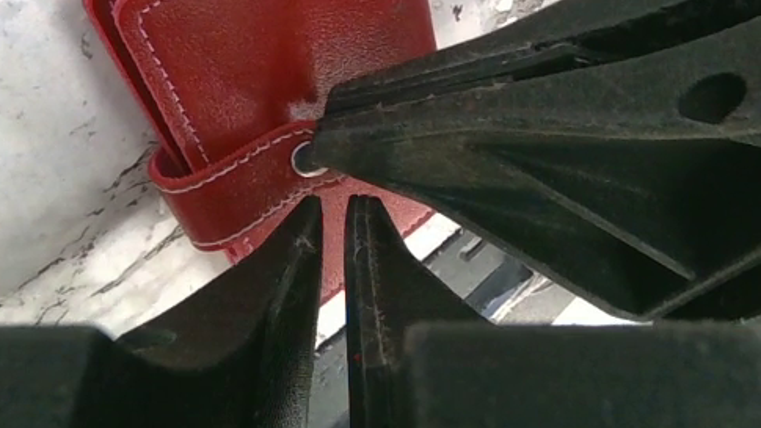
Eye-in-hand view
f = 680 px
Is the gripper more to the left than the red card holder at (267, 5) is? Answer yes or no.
no

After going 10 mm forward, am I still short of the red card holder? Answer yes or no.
yes

